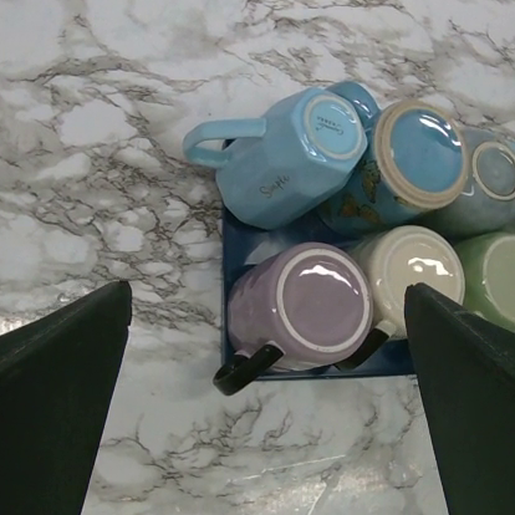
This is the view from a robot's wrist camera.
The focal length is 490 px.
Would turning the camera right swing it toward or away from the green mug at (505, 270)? toward
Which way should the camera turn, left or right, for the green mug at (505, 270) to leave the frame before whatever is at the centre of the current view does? left
